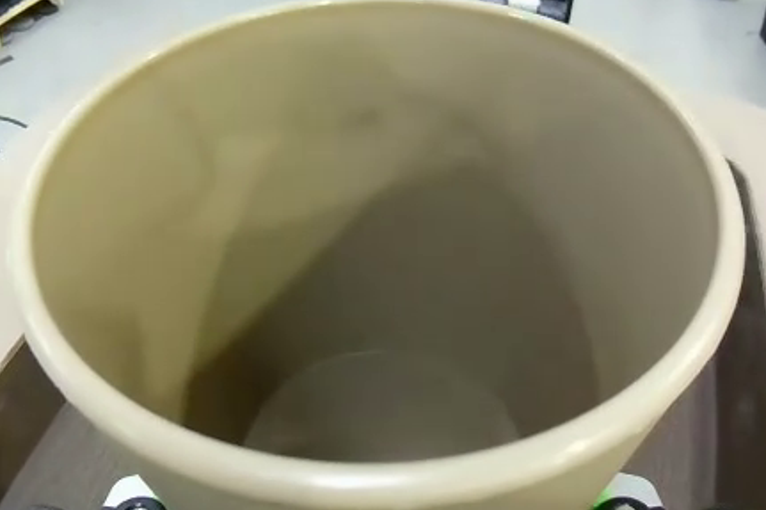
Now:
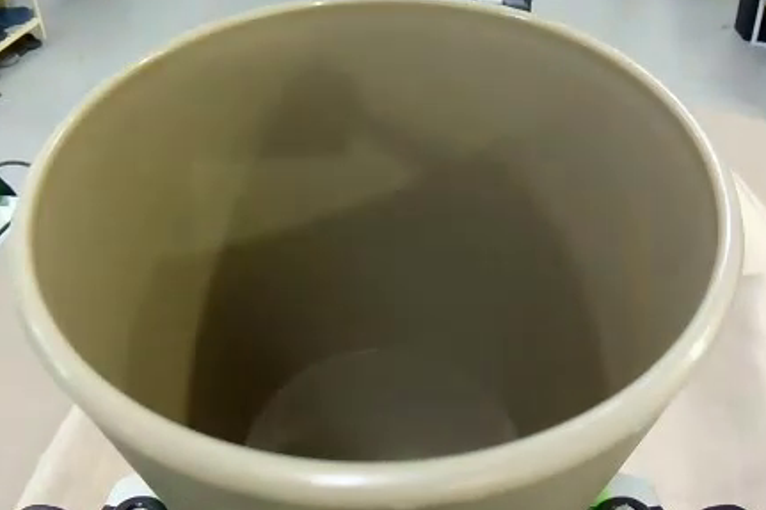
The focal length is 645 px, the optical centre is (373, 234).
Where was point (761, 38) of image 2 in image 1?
out of view
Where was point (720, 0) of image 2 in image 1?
[747, 7]
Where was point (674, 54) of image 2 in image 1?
[697, 57]
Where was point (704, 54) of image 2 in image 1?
[727, 59]
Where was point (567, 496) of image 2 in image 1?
on the gripper
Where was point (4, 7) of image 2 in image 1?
out of view
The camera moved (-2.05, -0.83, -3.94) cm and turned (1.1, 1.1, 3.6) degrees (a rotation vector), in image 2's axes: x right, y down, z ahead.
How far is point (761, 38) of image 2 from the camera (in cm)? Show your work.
Same point in image 1: out of view, so can't triangulate
Depth by eye ≈ 257.3 cm
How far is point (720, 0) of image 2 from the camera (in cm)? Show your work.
Same point in image 1: (747, 7)
Lens distortion: too large to triangulate
Depth by eye ≈ 300.7 cm
